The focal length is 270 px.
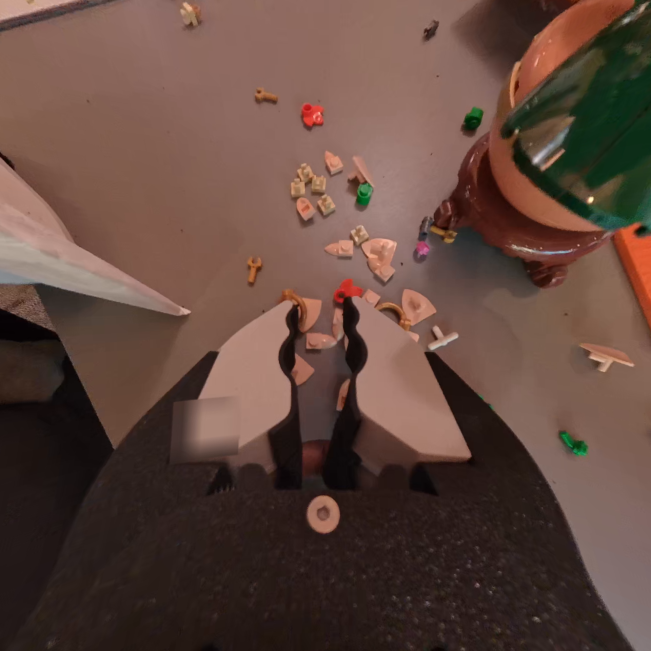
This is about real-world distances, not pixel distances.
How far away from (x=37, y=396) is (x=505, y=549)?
0.37 meters

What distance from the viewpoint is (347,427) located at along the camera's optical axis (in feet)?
0.43

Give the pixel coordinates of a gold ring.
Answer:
(304, 314)

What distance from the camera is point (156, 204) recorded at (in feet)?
0.54

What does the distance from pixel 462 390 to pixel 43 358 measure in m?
0.36

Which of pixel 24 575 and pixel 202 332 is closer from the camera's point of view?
pixel 202 332

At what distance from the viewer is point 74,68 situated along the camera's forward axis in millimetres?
185

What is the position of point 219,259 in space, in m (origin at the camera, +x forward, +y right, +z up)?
(0.155, -0.060, 0.037)

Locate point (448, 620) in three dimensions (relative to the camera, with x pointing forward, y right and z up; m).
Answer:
(0.038, 0.017, -0.042)

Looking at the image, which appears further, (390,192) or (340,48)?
(340,48)

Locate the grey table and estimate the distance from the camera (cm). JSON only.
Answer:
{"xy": [141, 158], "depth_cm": 17.0}

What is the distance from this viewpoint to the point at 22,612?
0.16m

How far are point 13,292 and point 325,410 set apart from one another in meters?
1.31

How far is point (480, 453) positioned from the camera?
0.06 metres

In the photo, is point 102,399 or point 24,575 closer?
point 102,399

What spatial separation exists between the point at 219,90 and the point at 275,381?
0.20 meters

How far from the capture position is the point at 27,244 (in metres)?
0.07

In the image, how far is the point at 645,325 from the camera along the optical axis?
143mm

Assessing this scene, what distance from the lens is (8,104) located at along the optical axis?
179 mm
